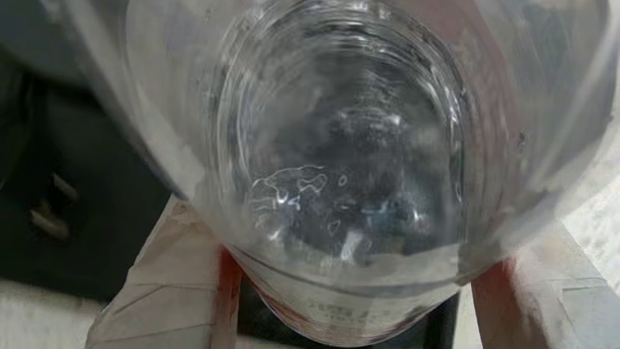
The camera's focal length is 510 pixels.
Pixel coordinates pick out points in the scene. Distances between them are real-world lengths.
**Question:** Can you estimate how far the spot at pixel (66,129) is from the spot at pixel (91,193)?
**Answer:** 0.030 m.

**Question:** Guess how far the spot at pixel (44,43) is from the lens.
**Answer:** 0.198 m.

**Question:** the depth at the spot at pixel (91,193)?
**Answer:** 0.201 m.

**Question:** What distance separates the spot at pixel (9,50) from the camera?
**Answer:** 0.197 m.

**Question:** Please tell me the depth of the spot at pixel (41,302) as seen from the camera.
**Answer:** 0.194 m.

